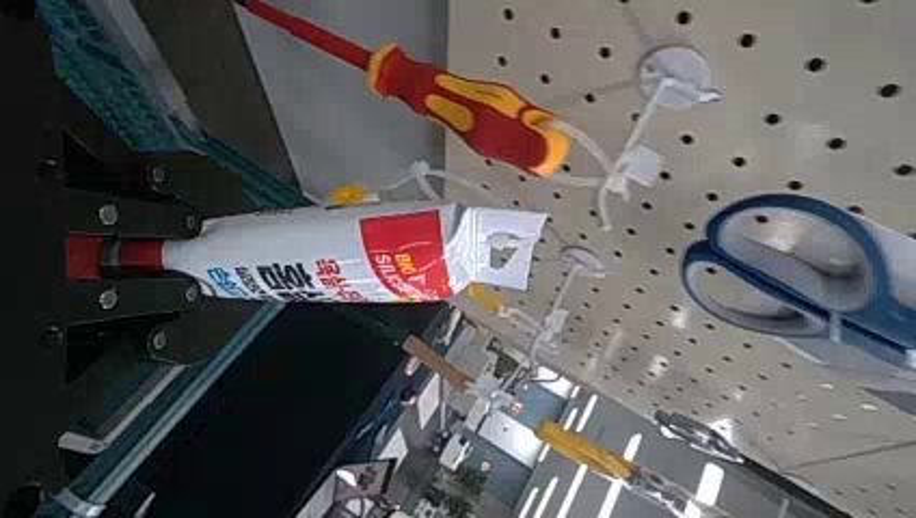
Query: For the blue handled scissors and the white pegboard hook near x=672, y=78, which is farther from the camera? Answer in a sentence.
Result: Of the blue handled scissors and the white pegboard hook near x=672, y=78, the one sitting further away is the white pegboard hook.
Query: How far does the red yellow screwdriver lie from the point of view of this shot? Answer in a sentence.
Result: The z-distance from the camera to the red yellow screwdriver is 0.200 metres.
